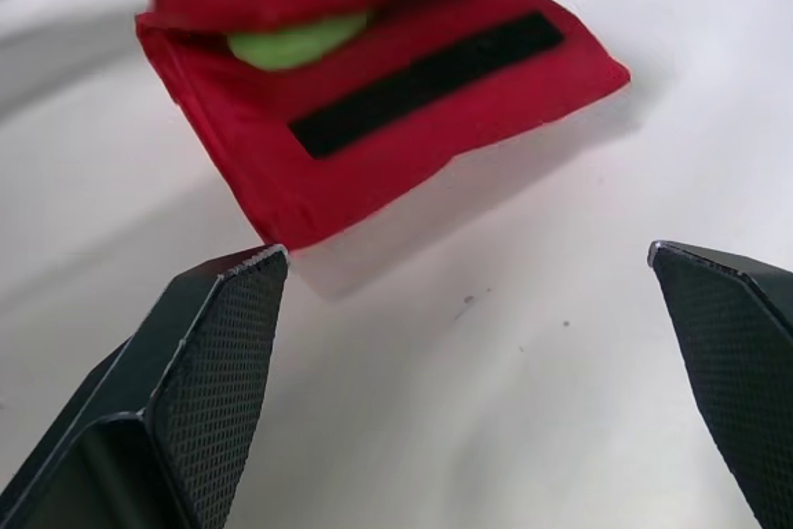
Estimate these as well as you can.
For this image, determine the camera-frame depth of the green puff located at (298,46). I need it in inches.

About 9 in.

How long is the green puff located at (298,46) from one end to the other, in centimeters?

Estimated 5 cm.

